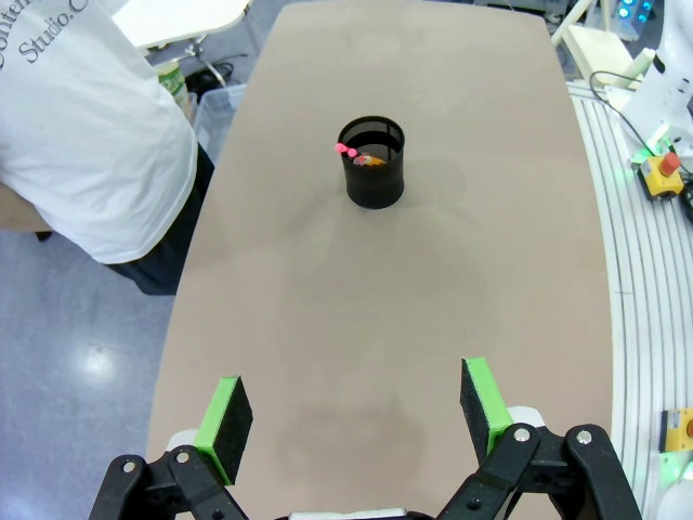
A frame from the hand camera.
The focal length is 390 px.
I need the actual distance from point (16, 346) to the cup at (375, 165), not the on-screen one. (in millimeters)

Around 2237 mm

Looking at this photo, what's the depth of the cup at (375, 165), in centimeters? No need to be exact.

Around 45 cm

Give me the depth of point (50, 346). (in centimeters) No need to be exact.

Around 155 cm

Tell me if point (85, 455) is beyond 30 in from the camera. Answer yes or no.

Yes

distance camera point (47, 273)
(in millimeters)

Around 1700 mm

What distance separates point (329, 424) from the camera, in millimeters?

Around 440 mm

